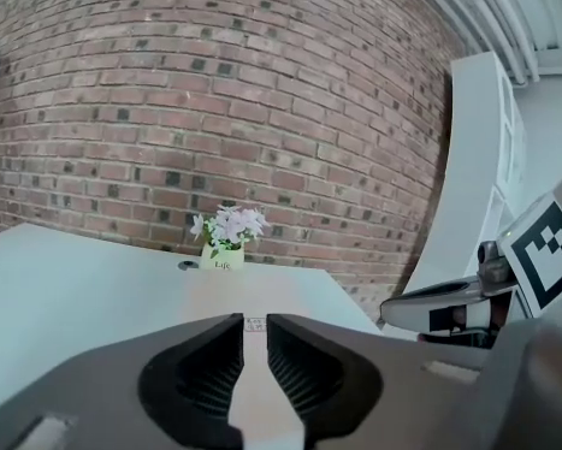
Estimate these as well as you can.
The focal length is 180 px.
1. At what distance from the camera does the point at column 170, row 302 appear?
0.311 metres.
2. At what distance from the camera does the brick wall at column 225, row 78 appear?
0.421 metres.
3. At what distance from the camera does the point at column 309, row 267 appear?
0.693 metres.
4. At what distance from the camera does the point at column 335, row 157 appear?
0.596 metres.
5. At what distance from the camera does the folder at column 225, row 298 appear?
0.336 metres.
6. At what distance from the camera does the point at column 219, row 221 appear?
0.400 metres.
